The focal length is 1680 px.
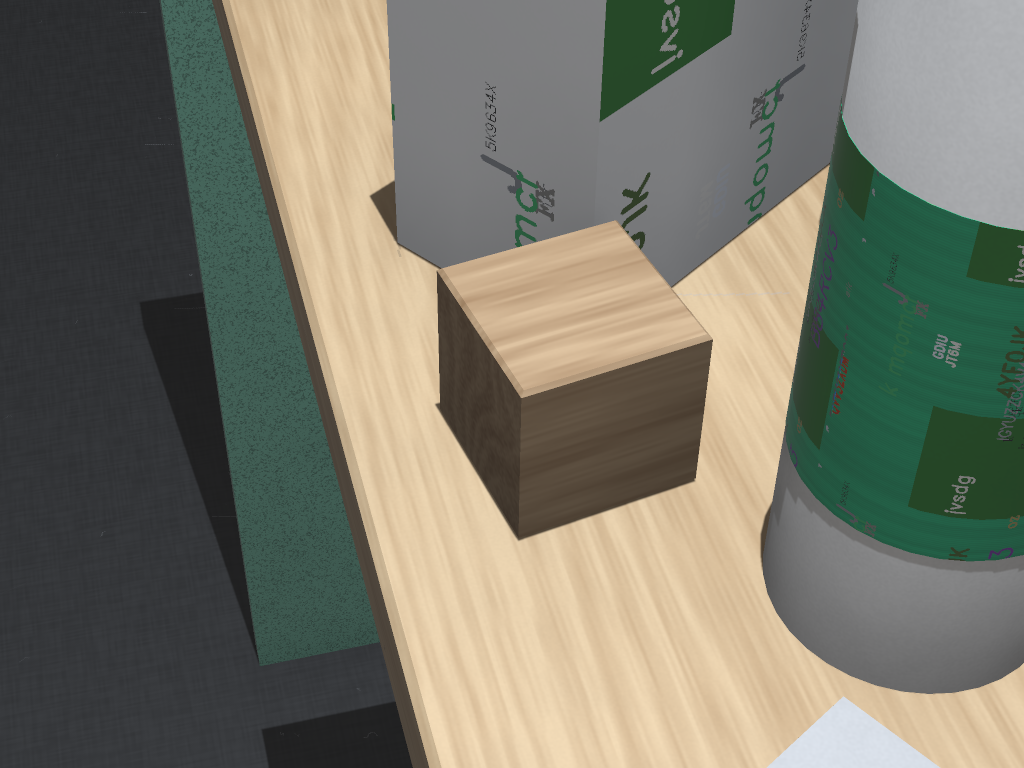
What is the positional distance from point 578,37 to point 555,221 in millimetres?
50

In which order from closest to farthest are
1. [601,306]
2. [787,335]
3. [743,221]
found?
[601,306] < [787,335] < [743,221]

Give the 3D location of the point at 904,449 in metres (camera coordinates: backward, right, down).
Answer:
(-0.292, 0.068, 0.011)

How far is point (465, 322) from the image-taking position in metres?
0.352

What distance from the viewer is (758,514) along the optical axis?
1.205ft

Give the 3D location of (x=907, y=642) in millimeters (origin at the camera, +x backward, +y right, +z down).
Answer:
(-323, 76, 50)

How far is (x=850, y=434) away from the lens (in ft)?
0.981

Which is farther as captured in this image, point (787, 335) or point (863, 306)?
point (787, 335)

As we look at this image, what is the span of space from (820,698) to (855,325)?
0.280 ft

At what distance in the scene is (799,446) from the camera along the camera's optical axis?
1.043ft

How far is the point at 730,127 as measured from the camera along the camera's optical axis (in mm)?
406

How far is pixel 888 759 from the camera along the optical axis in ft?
0.885

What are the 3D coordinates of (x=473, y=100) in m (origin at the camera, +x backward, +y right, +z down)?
(-0.383, -0.009, -0.064)

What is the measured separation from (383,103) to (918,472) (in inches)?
9.30

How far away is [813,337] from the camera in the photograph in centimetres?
30.2

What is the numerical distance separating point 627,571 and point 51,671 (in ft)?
2.836

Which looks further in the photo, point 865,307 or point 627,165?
point 627,165

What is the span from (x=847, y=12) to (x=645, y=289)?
117 mm

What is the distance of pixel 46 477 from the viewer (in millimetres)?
1267

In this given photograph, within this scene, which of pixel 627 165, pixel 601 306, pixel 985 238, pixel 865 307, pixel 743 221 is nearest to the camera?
pixel 985 238

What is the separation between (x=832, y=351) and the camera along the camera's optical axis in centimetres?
29.5

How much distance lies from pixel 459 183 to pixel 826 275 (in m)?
0.133

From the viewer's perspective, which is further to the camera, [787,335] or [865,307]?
[787,335]
